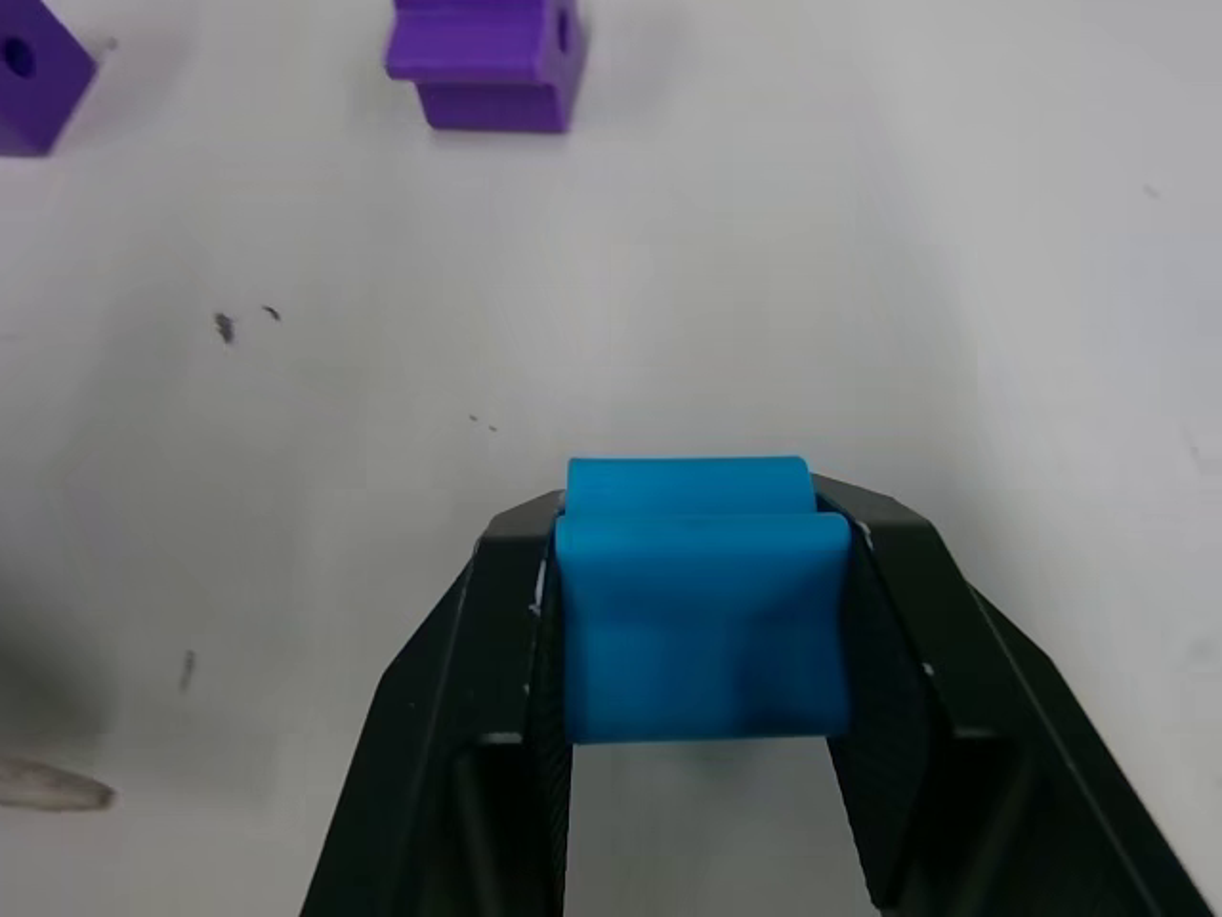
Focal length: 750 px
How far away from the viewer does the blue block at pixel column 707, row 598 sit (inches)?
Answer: 3.0 in
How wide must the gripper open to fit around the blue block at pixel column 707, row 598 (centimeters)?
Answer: 2.8 cm
